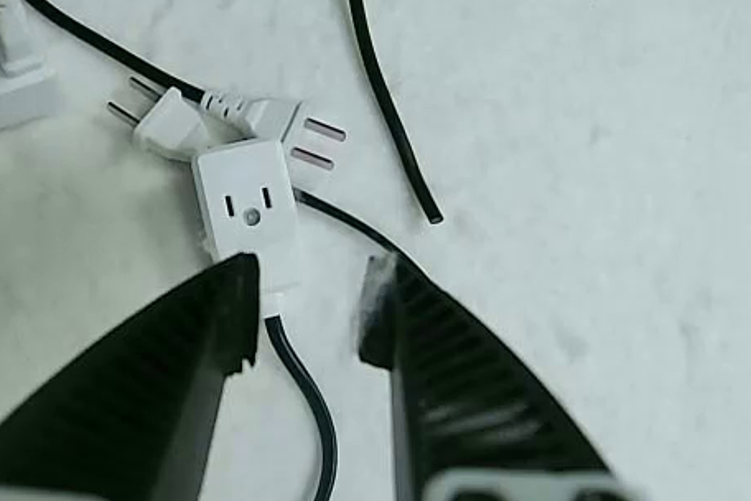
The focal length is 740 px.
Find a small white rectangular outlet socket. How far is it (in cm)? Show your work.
Location: (246, 200)
Endpoints: (204, 226), (295, 210)
Size in pixels = sqrt((295 - 204)^2 + (226 - 210)^2) = 92 px
Physical size: about 2.9 cm
Distance = focal length * physical size / size in pixels = 740 * 2.9 / 92 = 23.3 cm
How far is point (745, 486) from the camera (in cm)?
24.9
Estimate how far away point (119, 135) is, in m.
0.266
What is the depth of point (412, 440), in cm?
8.8
